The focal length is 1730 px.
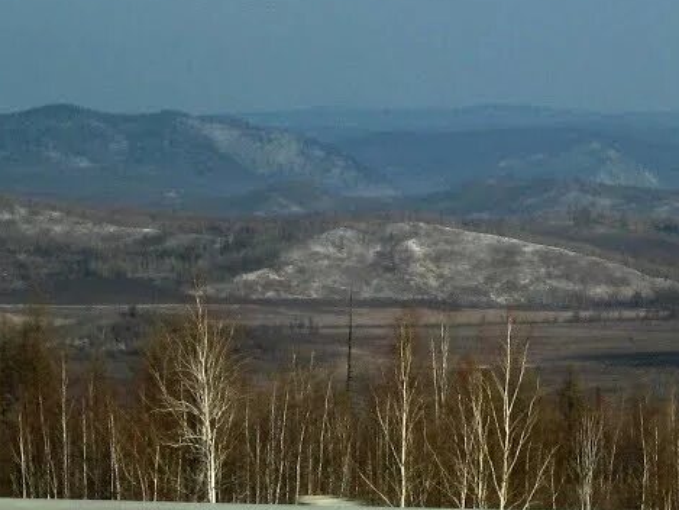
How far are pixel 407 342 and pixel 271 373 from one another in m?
28.7

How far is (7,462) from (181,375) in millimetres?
16407

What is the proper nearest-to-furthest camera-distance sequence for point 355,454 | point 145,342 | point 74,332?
point 355,454 < point 145,342 < point 74,332

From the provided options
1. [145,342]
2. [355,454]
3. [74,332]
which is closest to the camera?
[355,454]

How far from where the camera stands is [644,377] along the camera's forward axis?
7746 cm

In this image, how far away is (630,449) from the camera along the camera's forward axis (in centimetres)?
4844

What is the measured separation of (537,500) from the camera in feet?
120

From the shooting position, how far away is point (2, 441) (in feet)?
151

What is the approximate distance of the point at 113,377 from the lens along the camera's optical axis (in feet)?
174

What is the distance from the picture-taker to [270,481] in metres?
38.3

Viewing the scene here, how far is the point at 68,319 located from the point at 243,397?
4102cm

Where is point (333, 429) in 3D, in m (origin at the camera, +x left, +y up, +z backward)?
(0.13, -4.25, -42.42)

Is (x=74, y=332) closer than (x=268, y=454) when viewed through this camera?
No

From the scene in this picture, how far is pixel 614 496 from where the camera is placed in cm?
4076

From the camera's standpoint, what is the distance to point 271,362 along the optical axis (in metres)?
69.9

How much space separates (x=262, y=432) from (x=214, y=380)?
1403cm

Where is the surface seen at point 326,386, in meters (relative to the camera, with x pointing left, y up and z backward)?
(0.33, -3.50, -46.56)

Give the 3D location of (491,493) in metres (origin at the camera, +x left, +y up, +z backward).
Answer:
(-2.62, -4.11, -29.79)

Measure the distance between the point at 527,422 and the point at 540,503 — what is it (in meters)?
5.76

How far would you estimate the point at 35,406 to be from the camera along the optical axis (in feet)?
156

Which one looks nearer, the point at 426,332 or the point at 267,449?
the point at 267,449

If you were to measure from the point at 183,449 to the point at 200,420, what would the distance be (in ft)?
9.56
